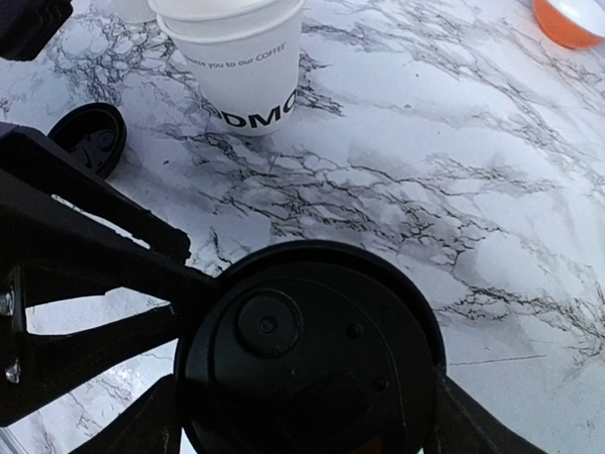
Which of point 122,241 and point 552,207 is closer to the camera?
point 122,241

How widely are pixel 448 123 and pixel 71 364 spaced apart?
285 mm

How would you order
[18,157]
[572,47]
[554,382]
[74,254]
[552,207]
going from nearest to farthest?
[74,254] → [18,157] → [554,382] → [552,207] → [572,47]

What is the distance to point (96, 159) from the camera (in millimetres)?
251

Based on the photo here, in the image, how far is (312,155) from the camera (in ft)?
0.81

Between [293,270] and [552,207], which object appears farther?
[552,207]

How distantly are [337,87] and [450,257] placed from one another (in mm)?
163

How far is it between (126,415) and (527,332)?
0.800ft

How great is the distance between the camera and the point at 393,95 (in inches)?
10.44

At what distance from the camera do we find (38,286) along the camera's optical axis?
9.9 cm

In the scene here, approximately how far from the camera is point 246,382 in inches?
3.48

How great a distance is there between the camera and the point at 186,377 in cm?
9.2

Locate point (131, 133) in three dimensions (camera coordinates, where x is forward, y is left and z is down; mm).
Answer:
(263, 148, -81)

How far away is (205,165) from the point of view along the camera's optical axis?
0.25 m

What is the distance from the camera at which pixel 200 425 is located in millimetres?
87

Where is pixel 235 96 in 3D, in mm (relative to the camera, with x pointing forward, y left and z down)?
(203, 42, -82)

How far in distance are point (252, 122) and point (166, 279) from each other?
172 millimetres
